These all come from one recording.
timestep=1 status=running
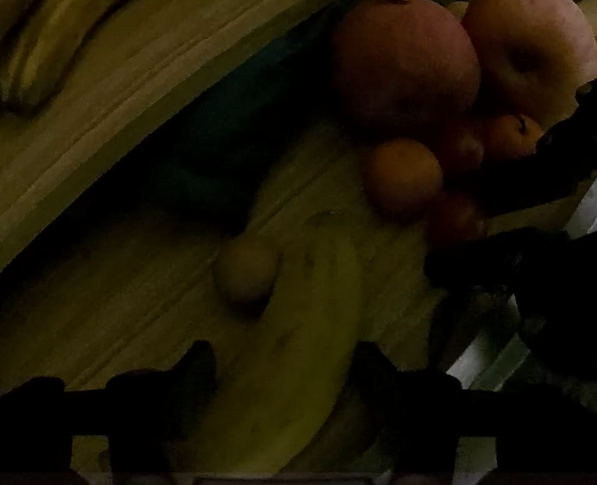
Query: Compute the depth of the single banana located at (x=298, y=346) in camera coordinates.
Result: Maybe 14.0 cm.
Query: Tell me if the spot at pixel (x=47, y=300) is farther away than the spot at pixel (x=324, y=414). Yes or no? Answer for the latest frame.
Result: yes
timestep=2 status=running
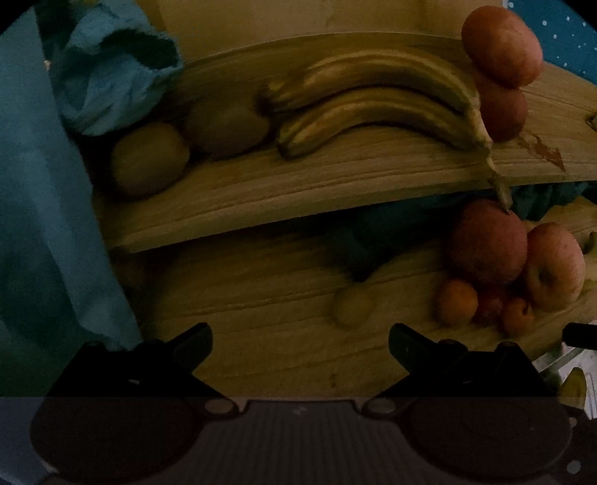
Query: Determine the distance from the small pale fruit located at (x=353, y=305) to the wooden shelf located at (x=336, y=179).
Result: Straight line: 8.2 cm.
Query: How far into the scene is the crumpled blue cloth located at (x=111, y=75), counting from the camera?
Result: I'd estimate 10.8 cm.
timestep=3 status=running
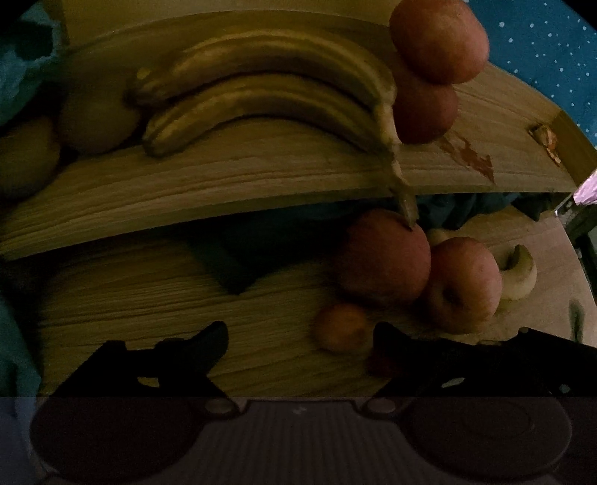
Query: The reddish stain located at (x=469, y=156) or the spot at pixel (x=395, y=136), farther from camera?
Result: That's the reddish stain located at (x=469, y=156).
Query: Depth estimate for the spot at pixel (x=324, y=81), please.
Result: 13.8 cm from the camera.
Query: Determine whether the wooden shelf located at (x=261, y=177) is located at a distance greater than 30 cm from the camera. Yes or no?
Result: no
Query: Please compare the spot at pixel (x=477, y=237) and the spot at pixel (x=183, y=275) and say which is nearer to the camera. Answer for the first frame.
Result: The spot at pixel (x=477, y=237) is closest.
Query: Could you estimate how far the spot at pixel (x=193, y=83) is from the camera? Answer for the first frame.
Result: 15.3 cm.
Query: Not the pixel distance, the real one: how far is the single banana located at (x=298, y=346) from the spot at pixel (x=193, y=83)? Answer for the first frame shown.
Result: 9.7 cm or so.
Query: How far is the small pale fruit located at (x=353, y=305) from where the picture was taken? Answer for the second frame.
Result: 17.8 cm.
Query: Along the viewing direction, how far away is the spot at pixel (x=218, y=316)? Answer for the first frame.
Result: It's 18.0 cm away.
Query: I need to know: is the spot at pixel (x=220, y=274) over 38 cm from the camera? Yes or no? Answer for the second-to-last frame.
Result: no
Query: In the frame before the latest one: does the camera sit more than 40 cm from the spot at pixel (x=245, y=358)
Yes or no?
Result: no
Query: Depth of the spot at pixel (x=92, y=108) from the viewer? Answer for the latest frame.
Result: It's 10.1 cm away.
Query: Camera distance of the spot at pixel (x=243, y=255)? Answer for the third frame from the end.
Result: Somewhere near 16.6 cm.
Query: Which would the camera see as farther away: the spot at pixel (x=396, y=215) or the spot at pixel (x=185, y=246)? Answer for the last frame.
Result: That would be the spot at pixel (x=185, y=246).
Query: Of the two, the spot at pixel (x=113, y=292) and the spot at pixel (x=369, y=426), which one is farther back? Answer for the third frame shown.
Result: Farther: the spot at pixel (x=113, y=292)
